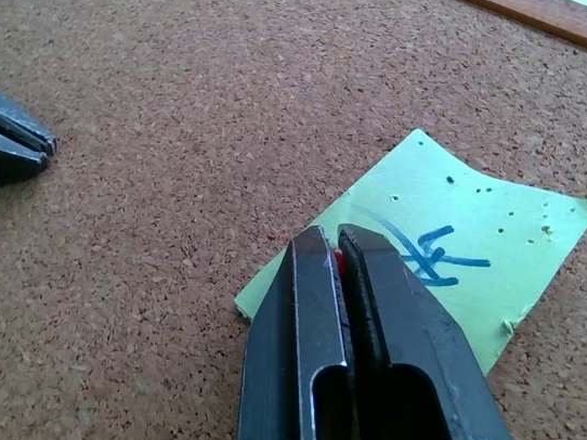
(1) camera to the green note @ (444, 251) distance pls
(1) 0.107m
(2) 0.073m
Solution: 1
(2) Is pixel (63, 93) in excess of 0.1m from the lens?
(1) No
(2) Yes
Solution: 2
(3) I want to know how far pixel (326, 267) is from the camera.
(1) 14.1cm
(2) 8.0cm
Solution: 2
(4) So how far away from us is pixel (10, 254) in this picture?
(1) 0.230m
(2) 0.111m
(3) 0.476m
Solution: 2
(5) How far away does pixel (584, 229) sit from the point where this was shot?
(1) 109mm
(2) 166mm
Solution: 1
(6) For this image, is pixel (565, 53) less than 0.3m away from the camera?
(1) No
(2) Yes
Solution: 2
